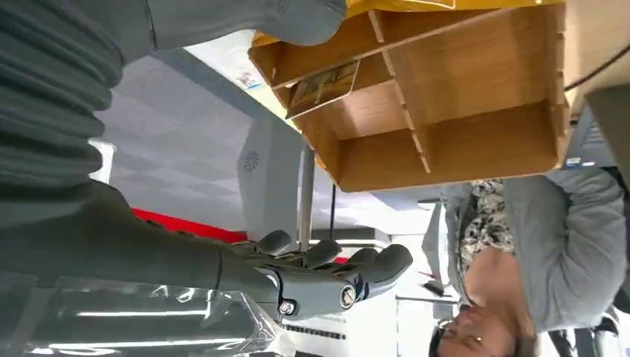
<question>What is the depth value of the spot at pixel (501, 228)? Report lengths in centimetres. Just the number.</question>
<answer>83.2</answer>
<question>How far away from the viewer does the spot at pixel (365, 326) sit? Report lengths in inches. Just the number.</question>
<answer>217.3</answer>
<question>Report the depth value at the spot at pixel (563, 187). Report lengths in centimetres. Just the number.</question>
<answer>72.4</answer>
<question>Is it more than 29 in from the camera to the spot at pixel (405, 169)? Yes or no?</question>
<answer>No</answer>
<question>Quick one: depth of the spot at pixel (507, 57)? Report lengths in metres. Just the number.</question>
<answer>0.248</answer>
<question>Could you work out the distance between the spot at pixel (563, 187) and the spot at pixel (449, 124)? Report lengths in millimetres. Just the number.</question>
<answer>609</answer>
